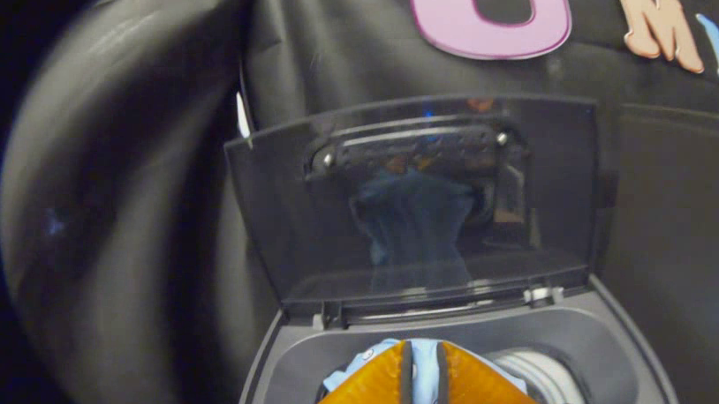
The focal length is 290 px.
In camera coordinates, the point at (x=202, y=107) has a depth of 34.2 cm.
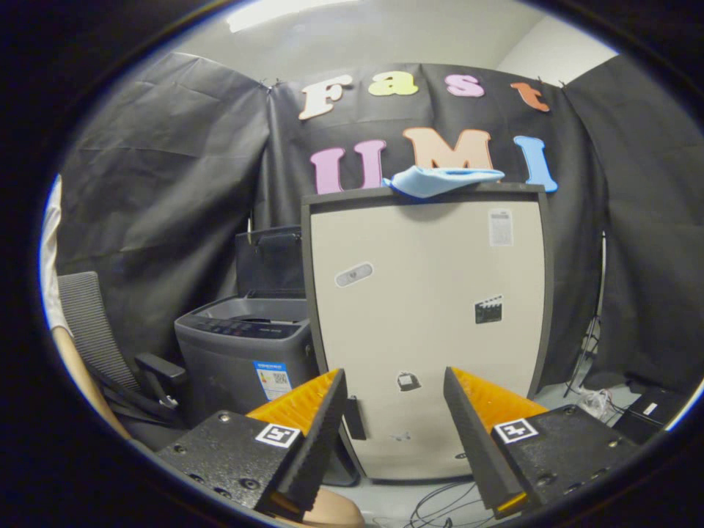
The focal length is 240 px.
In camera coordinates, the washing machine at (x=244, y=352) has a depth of 37.7 cm.
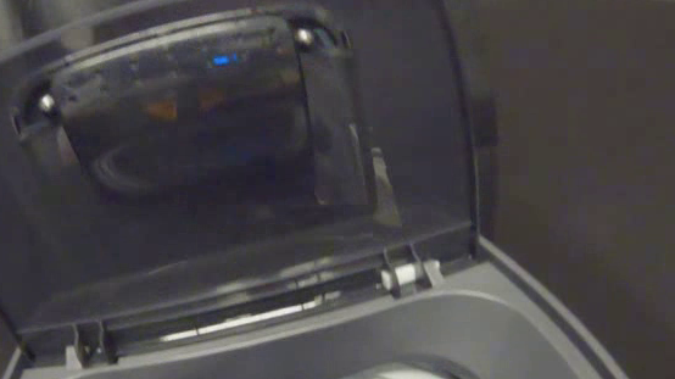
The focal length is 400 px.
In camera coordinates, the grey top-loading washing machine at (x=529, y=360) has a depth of 18.7 cm.
